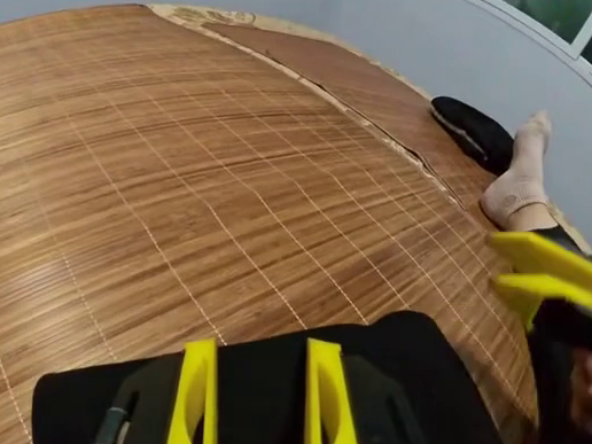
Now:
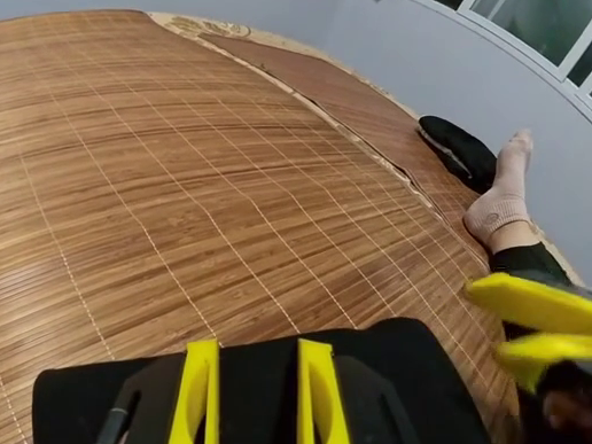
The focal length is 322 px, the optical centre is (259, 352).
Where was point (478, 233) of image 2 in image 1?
[496, 216]
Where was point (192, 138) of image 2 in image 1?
[194, 131]
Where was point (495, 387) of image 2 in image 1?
[511, 377]
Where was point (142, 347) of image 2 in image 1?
[144, 346]
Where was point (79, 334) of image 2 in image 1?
[82, 336]
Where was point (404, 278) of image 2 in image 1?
[416, 265]
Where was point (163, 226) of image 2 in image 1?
[165, 223]
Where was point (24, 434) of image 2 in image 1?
[30, 435]
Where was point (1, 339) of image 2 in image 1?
[7, 343]
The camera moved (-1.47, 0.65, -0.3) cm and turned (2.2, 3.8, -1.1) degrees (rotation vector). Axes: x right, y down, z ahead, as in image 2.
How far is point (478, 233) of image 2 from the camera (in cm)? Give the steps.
Same point in image 1: (496, 216)
Lens distortion: too large to triangulate
Depth ≈ 58.2 cm
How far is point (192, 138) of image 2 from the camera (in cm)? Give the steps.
Same point in image 1: (194, 131)
Lens distortion: too large to triangulate
Depth ≈ 38.4 cm
